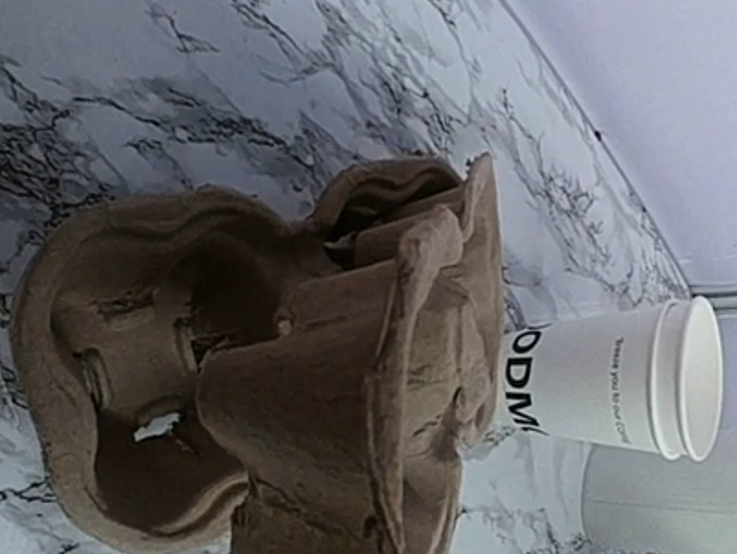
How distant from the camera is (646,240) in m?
0.594

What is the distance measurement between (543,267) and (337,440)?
1.177ft

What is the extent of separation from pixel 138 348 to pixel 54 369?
37 millimetres

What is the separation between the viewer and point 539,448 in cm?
40.8

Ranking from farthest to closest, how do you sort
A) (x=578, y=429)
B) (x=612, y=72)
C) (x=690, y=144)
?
(x=690, y=144) → (x=612, y=72) → (x=578, y=429)

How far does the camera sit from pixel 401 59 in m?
0.335

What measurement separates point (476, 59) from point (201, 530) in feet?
1.101

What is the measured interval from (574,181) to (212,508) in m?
0.404

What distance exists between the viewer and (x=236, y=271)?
200 mm

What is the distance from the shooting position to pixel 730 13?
1.292ft

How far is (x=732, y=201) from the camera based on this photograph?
0.588 metres

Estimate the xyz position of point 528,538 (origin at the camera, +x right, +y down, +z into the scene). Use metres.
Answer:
(0.109, 0.179, 0.390)

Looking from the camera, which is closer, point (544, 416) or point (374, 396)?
point (374, 396)

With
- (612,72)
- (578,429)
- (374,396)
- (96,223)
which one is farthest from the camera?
(612,72)

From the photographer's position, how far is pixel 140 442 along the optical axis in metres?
0.186

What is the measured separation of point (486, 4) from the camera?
0.409m

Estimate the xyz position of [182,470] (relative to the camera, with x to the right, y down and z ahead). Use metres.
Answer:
(-0.056, 0.058, 0.176)

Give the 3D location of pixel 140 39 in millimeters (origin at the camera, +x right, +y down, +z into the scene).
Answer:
(-90, -93, 221)

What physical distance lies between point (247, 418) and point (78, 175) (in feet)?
0.440

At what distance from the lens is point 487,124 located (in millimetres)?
391

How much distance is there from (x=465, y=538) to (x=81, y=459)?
25.4cm

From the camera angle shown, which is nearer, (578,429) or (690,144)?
(578,429)

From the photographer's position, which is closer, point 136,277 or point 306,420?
point 306,420
